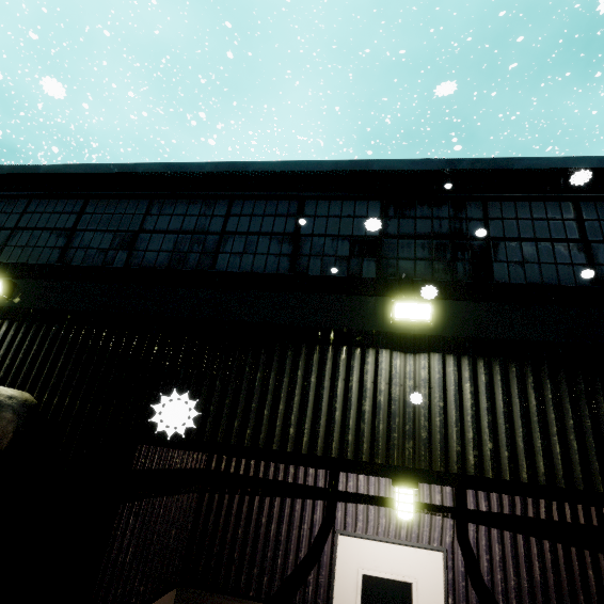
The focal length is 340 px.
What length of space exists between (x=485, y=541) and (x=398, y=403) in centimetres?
286

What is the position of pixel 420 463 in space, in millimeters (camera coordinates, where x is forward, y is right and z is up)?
(3479, 1250, -1694)

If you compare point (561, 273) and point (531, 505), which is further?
point (531, 505)

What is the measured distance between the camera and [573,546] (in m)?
4.46

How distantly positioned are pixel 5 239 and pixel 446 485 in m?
7.66

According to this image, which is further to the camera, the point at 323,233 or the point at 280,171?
the point at 280,171

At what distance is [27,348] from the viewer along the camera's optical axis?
4906 mm

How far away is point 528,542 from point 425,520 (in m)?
1.40

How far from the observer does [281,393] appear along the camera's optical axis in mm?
4042

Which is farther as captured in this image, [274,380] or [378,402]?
[274,380]

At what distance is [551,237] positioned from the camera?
4513 millimetres

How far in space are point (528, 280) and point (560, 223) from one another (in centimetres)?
104

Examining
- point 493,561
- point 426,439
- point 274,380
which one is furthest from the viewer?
point 493,561

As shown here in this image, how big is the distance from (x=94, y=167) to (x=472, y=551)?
854 centimetres

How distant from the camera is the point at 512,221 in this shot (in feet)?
15.5

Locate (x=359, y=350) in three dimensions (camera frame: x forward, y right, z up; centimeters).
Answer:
(412, 70, -59)

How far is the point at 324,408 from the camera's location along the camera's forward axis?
3886 mm

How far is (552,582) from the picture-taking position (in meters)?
4.34

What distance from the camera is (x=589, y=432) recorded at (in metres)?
3.35

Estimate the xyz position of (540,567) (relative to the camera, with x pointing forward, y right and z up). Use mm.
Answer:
(4427, 3260, -3620)

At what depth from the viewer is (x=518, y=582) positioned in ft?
14.4

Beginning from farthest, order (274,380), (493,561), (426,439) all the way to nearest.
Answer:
(493,561) > (274,380) > (426,439)

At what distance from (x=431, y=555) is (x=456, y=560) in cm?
33
